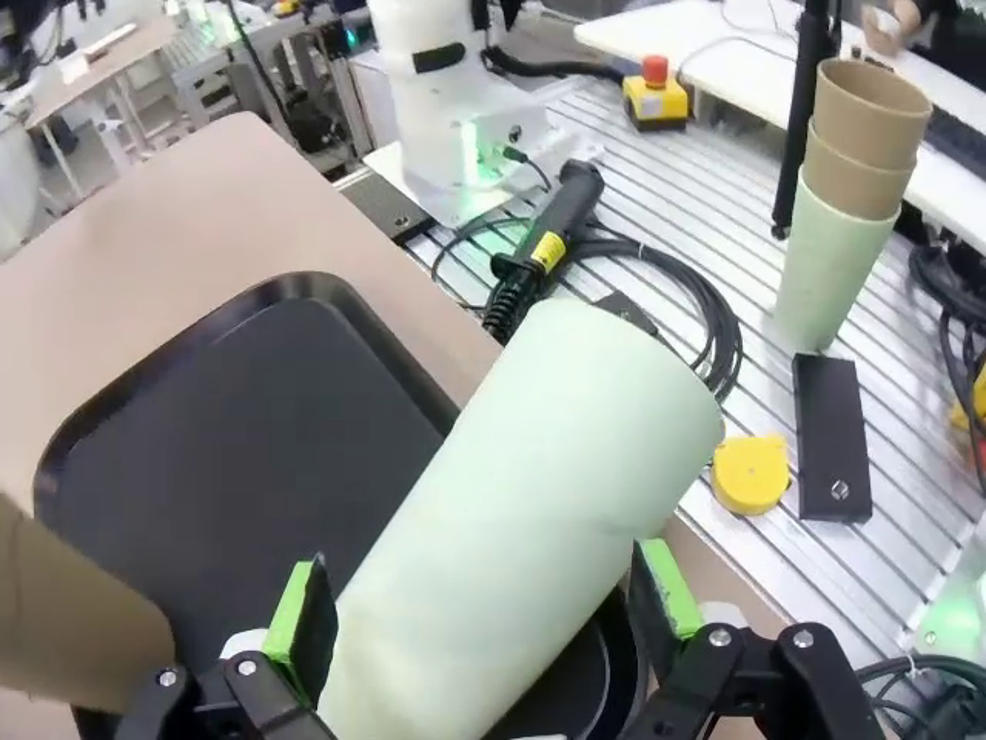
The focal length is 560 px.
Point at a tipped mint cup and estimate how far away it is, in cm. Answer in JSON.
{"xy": [539, 463], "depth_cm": 15.5}
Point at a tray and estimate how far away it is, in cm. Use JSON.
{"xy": [187, 463], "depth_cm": 27.9}
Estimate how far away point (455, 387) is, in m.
0.287
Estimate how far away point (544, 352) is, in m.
0.167
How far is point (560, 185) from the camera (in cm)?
56.8
